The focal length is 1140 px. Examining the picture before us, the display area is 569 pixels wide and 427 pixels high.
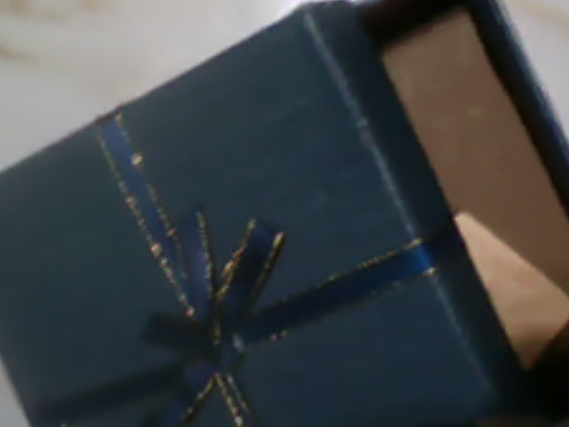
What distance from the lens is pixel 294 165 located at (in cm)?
32.9

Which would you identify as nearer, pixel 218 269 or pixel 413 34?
pixel 218 269

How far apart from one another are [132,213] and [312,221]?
5.7 centimetres

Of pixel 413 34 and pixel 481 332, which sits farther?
pixel 413 34

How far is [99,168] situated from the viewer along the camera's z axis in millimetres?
350

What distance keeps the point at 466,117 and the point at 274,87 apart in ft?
0.366

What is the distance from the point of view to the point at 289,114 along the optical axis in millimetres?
327

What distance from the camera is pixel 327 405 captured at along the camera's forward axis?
0.340 meters

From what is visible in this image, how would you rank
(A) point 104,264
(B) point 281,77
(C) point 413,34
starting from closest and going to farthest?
(B) point 281,77 < (A) point 104,264 < (C) point 413,34

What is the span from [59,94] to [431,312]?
183 millimetres

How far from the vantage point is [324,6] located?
325 millimetres

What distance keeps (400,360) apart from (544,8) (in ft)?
0.509

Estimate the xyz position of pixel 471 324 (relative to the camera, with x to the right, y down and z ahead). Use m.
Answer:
(0.053, 0.032, 0.325)

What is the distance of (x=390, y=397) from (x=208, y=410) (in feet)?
0.190

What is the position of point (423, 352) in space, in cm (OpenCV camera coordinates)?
(4.0, 4.0, 32.7)

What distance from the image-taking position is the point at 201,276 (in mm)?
345

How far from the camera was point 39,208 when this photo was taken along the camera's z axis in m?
0.360

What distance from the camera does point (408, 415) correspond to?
1.089 feet

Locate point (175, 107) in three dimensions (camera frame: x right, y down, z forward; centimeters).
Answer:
(-3.2, -3.1, 33.8)

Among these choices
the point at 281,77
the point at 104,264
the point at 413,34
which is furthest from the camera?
the point at 413,34

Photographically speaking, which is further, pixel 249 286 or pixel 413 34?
pixel 413 34

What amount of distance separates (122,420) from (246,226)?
0.253 ft

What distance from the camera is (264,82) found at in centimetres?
32.8
